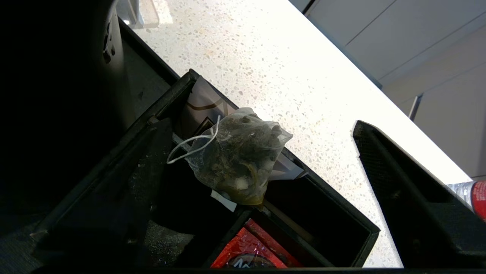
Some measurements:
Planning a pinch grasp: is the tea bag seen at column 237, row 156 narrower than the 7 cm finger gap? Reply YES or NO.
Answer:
YES
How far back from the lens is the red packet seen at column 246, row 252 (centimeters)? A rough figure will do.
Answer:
17 cm
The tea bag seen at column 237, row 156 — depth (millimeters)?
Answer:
126 mm
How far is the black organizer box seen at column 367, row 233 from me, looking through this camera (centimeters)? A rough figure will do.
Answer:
17 cm
